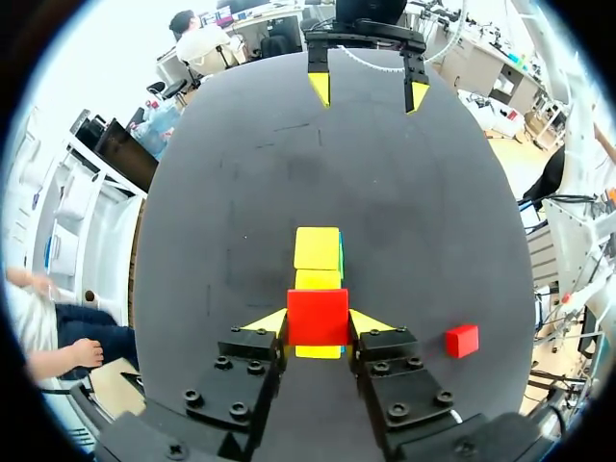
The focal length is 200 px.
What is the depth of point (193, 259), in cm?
24.5
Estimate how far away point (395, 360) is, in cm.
6.5
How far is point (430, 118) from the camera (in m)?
0.29
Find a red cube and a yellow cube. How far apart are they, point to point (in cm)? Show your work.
Red cube: at (318, 313), depth ≈ 10.2 cm
Yellow cube: at (318, 244), depth ≈ 14.5 cm
Offset in the image plane ≈ 3.5 cm
Depth offset = 14.5 - 10.2 = 4.3 cm
Straight-line distance = √(offset in the image plane² + depth offset²) = √(3.5² + 4.3²) = 5.5 cm
